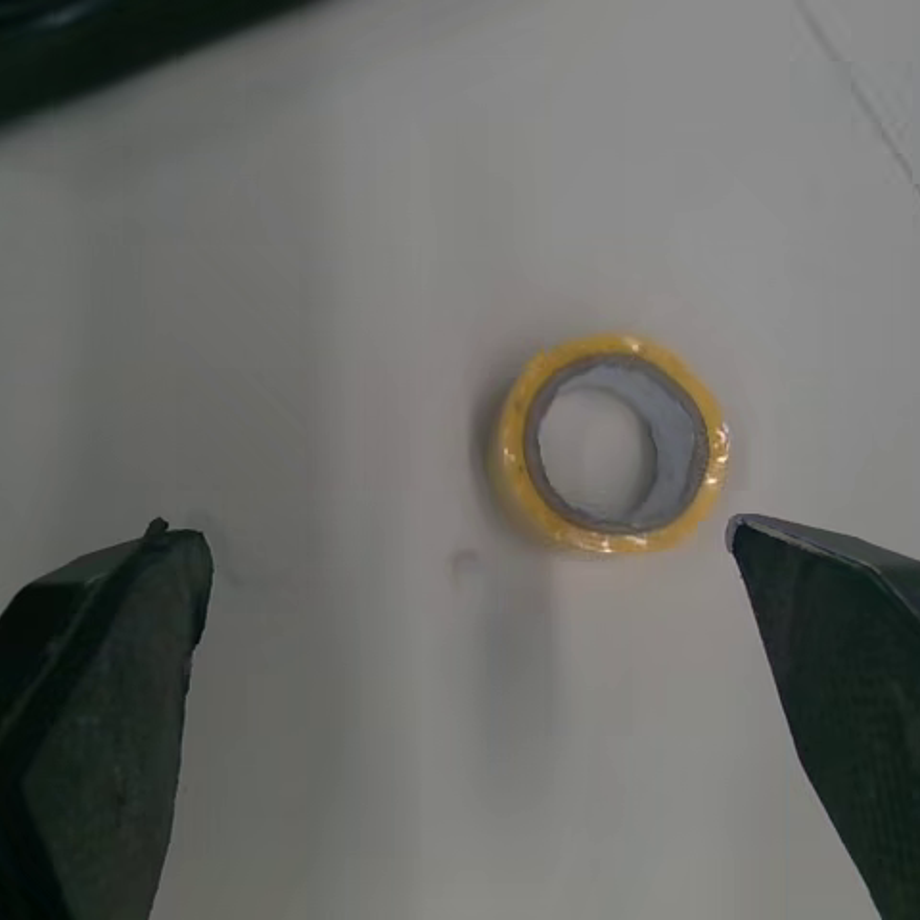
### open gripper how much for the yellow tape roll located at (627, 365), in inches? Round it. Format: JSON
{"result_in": 2}

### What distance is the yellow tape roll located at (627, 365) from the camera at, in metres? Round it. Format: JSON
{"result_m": 0.15}

